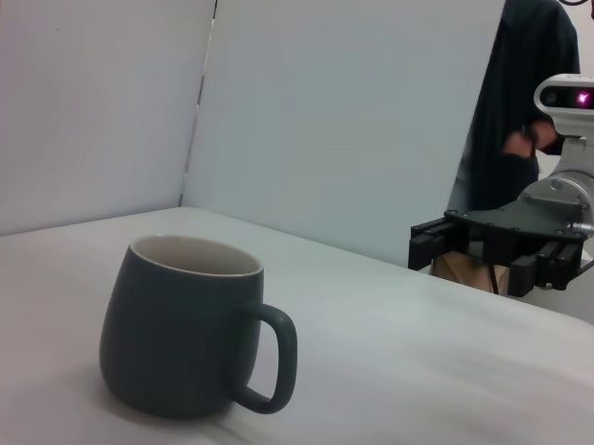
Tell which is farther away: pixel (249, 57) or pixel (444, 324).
pixel (249, 57)

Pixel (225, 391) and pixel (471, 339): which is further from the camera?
pixel (471, 339)

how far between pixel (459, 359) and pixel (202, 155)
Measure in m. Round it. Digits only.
0.55

